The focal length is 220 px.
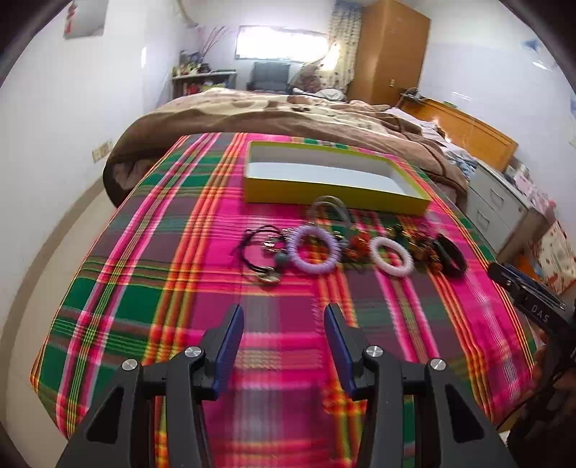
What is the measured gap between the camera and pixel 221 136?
1.444 feet

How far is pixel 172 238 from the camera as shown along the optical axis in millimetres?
206

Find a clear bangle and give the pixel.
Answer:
[329,207]

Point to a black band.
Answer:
(449, 257)

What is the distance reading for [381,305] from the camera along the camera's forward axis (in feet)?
0.596

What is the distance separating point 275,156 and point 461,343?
383 millimetres

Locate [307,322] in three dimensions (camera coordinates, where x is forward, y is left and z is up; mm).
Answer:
(163, -17, -54)

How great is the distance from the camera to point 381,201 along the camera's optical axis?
27.8 cm

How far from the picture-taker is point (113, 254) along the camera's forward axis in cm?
17.7

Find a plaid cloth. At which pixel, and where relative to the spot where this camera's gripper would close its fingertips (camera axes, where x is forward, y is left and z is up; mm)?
(179, 252), offset (65, 101, 34)

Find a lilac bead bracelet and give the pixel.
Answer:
[314, 248]

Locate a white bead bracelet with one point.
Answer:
(391, 256)

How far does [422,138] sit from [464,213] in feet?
1.877

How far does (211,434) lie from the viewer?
9.4 cm

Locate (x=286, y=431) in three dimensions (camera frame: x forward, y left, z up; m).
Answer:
(0.103, -0.001, -0.111)

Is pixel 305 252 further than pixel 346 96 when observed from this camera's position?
No

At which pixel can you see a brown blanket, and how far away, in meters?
[288,115], 0.861 meters

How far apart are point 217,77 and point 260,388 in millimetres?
2967

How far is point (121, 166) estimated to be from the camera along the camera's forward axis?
27.38 inches

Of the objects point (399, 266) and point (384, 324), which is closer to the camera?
point (384, 324)

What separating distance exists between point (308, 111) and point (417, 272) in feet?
3.645

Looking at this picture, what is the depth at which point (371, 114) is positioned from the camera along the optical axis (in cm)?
121.5

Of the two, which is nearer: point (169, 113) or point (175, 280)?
point (175, 280)
